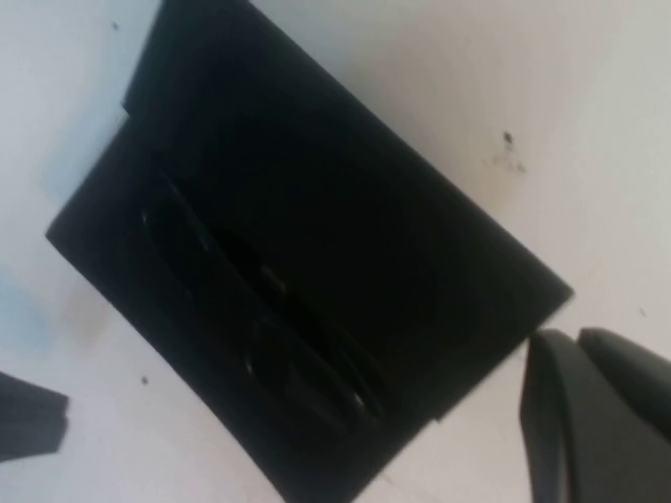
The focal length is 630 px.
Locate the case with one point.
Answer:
[346, 231]

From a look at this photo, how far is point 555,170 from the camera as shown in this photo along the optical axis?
261 mm

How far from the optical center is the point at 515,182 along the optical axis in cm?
26.6

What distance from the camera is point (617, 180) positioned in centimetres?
25.4

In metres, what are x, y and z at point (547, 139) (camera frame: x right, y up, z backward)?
(0.088, 0.051, -0.262)

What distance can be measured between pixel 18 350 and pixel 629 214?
1.002 ft

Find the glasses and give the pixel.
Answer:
(262, 324)

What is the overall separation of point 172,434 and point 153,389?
0.024m

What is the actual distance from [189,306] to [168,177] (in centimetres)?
5.4

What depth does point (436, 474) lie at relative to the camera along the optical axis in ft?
0.891

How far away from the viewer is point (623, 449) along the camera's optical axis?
0.077 meters

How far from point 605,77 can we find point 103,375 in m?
0.268

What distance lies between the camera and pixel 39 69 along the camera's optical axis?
1.094ft

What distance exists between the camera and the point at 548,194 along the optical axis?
0.860 feet

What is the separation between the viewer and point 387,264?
0.229 metres

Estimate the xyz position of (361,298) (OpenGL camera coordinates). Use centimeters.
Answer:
(1.0, -1.2, -23.4)
